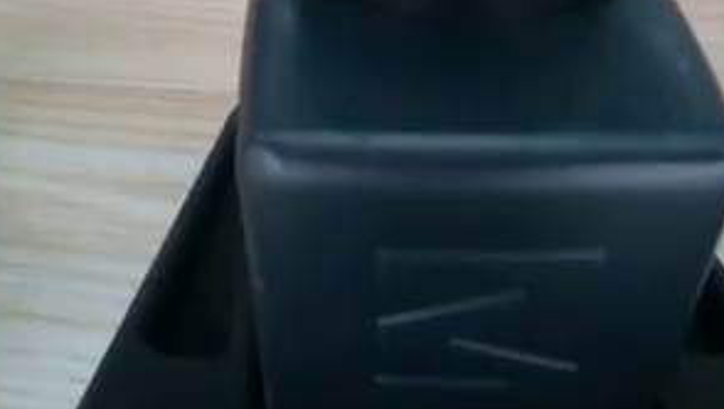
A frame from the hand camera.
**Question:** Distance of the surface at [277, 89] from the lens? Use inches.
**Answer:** 2.4 inches

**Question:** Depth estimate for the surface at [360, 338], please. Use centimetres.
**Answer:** 6.8 centimetres

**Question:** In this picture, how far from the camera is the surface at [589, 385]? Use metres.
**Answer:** 0.072 metres

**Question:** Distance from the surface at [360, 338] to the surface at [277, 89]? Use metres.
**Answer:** 0.022 metres

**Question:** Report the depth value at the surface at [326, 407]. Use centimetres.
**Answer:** 7.4 centimetres

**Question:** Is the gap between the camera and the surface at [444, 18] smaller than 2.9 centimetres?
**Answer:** no

